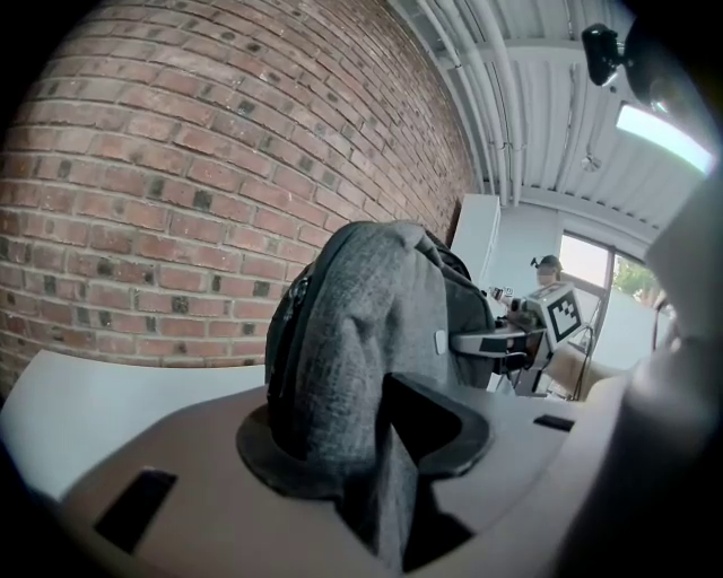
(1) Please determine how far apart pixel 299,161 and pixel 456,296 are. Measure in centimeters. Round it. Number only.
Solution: 48
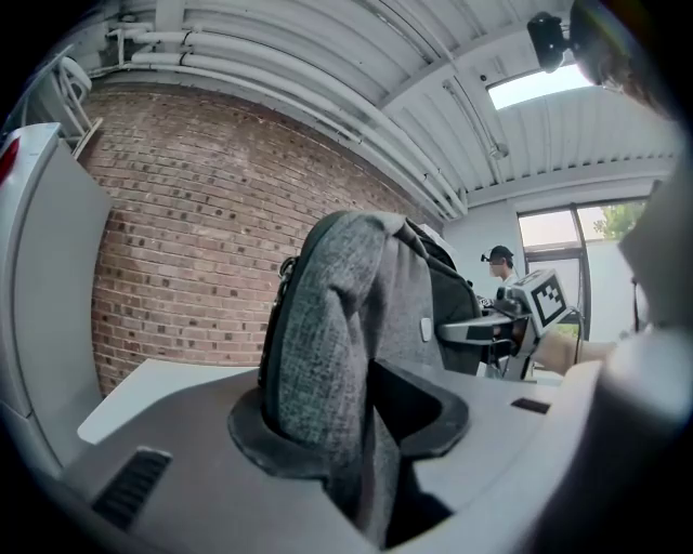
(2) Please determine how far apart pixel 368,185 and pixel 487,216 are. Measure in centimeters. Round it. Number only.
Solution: 195
